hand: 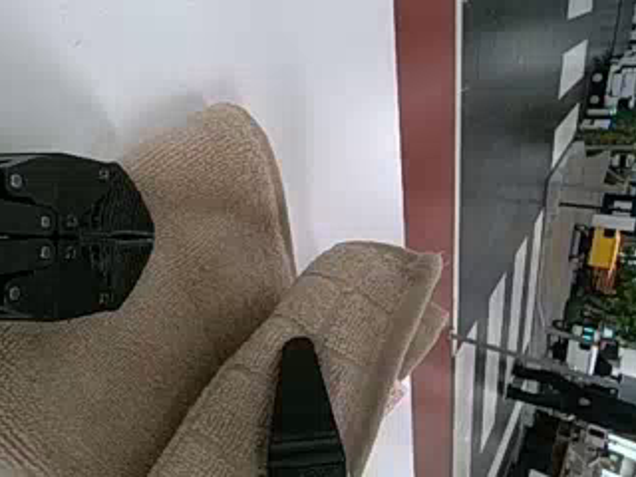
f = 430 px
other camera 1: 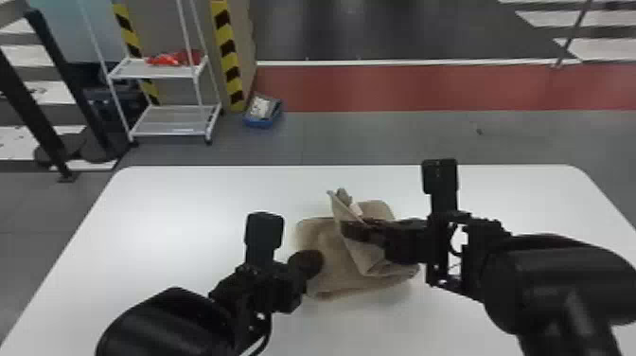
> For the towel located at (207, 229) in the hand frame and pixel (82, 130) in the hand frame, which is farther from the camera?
the towel located at (207, 229) in the hand frame
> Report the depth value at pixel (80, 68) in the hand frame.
6.8 inches
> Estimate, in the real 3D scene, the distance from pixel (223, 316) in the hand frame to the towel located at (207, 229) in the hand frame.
2.0 inches
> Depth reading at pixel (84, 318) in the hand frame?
7.0 inches
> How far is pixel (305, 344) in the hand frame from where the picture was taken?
8.1 inches
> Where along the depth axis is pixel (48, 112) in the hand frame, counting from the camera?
6.6 inches
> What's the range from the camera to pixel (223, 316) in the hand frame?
9.3 inches
